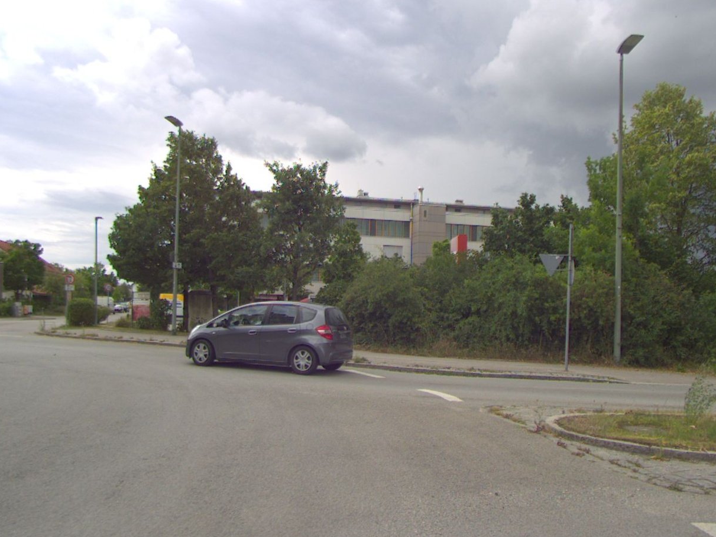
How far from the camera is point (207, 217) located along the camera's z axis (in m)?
25.2

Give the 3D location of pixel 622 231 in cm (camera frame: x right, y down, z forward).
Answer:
(776, -103, 1742)

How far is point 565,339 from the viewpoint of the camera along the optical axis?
1652 cm

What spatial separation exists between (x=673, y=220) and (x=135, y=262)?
72.3ft

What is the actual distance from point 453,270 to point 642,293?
18.8 ft

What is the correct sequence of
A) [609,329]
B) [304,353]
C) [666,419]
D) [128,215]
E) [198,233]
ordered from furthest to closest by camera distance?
[128,215] > [198,233] > [609,329] > [304,353] > [666,419]

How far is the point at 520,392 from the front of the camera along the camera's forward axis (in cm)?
925

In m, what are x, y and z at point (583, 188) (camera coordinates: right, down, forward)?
(6.62, -2.22, 17.43)

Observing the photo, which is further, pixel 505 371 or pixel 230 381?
pixel 505 371

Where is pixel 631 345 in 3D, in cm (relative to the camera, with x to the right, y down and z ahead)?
(728, 199, 1564)

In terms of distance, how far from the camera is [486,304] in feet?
55.9

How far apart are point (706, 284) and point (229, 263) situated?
1694cm

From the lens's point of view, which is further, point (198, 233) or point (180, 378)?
point (198, 233)

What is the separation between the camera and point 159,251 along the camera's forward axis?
25418mm

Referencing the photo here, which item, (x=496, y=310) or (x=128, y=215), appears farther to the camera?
(x=128, y=215)

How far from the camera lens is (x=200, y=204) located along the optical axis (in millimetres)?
25125

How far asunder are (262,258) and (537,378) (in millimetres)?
15229

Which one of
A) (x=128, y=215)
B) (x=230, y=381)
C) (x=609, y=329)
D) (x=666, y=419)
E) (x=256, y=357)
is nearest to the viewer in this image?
(x=666, y=419)

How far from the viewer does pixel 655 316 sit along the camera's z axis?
1649 cm

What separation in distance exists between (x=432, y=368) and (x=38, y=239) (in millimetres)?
60332

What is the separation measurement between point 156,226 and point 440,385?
18.4 m

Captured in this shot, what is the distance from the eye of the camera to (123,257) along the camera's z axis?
87.4ft

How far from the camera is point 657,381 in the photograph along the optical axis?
11556 millimetres
